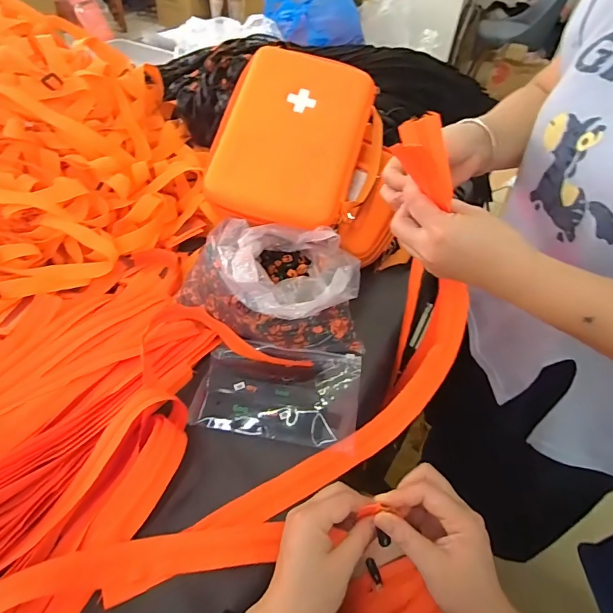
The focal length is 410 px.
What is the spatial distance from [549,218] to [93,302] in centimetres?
58.7

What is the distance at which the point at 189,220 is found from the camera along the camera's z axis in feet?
2.36

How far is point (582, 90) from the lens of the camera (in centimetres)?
40.0

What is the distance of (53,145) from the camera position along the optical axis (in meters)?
0.66

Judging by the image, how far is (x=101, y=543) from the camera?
395 millimetres

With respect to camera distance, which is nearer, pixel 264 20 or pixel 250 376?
pixel 250 376

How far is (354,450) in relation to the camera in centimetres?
47.4

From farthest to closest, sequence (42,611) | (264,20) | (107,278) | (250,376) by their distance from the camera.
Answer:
(264,20)
(107,278)
(250,376)
(42,611)

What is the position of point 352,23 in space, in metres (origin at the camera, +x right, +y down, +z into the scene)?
(0.122, -0.751, 1.080)

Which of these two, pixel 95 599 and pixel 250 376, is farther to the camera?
pixel 250 376

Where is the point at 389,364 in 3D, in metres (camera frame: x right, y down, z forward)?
(0.116, 0.082, 0.584)

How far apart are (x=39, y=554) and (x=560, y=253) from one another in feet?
1.88

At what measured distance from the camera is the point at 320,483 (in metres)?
0.45

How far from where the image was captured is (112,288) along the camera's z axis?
62.4 cm

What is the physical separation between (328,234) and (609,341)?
300 mm

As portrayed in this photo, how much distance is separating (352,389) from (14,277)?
493 mm

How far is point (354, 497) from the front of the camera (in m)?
0.36

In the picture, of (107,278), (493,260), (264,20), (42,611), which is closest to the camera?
(493,260)

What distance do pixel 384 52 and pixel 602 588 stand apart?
1.17 meters

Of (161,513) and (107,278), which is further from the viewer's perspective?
(107,278)

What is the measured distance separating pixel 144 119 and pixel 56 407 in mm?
578

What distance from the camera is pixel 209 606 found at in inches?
15.02

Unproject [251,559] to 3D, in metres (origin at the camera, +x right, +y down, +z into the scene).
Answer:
(-0.053, 0.243, 0.403)
